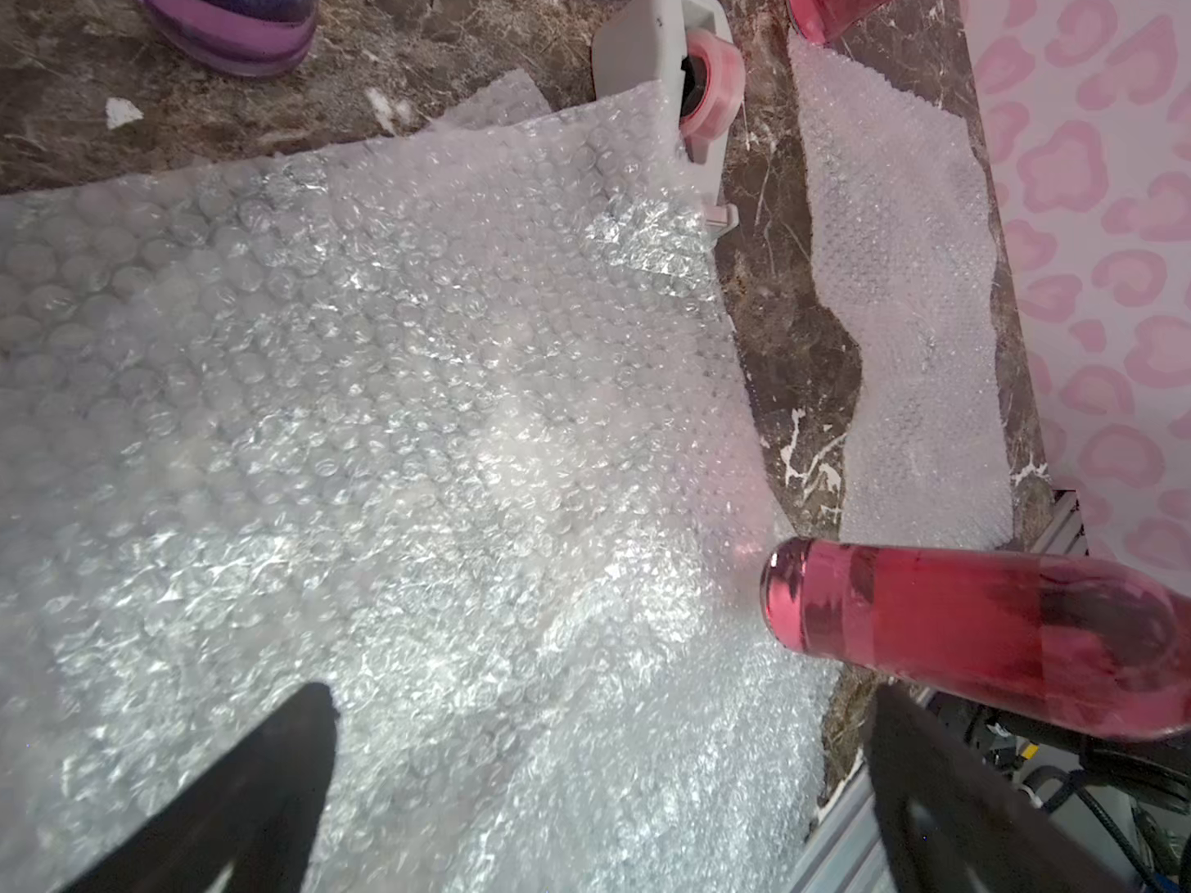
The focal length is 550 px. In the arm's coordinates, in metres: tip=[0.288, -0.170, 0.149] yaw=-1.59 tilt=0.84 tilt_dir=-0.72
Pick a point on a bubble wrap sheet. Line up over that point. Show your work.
Bubble wrap sheet: at (258, 427)
Spot straight below the gripper: (385, 589)
Error right in the picture: about -0.044 m
Error up in the picture: about 0.055 m
Picture right, in the arm's axes = (cos(yaw), sin(yaw)) = (cos(-1.59), sin(-1.59)) = (-0.019, -1.000)
Picture up, in the arm's axes = (-sin(yaw), cos(yaw)) = (1.000, -0.019)
Move = error right * picture right + error up * picture up = -0.044 * (-0.019, -1.000) + 0.055 * (1.000, -0.019) = (0.056, 0.043) m
Target = tip + move = (0.288, -0.170) + (0.056, 0.043) = (0.344, -0.127) m
Length of the move = sqrt(0.056^2 + 0.043^2) = 0.071 m
Lined up already (within 0.02 m)? 0.071 >= 0.02, so no
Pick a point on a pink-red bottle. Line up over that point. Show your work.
Pink-red bottle: at (1060, 638)
Spot straight below the gripper: (385, 589)
Error right in the picture: about 0.172 m
Error up in the picture: about -0.012 m
Picture right, in the arm's axes = (cos(yaw), sin(yaw)) = (cos(-1.59), sin(-1.59)) = (-0.019, -1.000)
Picture up, in the arm's axes = (-sin(yaw), cos(yaw)) = (1.000, -0.019)
Move = error right * picture right + error up * picture up = 0.172 * (-0.019, -1.000) + (-0.012) * (1.000, -0.019) = (-0.015, -0.172) m
Target = tip + move = (0.288, -0.170) + (-0.015, -0.172) = (0.273, -0.342) m
Length of the move = sqrt((-0.015)^2 + (-0.172)^2) = 0.173 m
Lined up already (within 0.02 m)? 0.173 >= 0.02, so no
